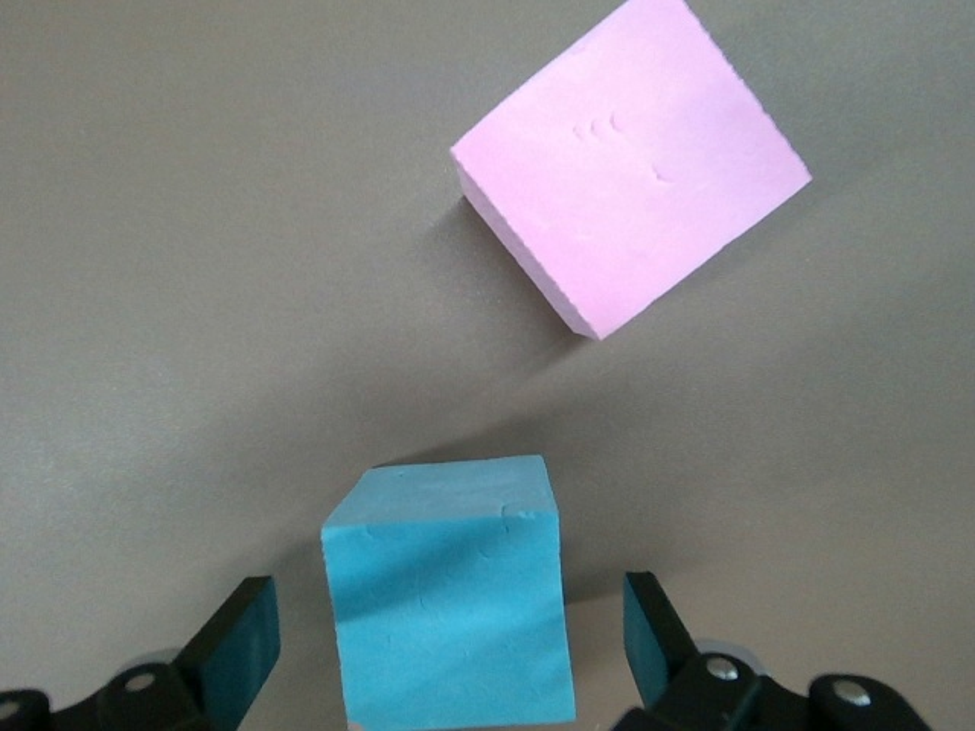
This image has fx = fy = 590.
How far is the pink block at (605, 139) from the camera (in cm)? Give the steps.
Physical span ≈ 5.8 cm
Opposite edges: (548, 64), (700, 264)
Span in the image = √((700 - 548)² + (264 - 64)²) = 251 px
Depth = focal length · physical span / span in the image = 590 · 5.8 / 251 = 13.6 cm
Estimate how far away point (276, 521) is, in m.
0.209
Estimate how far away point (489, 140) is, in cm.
13.6
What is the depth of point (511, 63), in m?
0.190
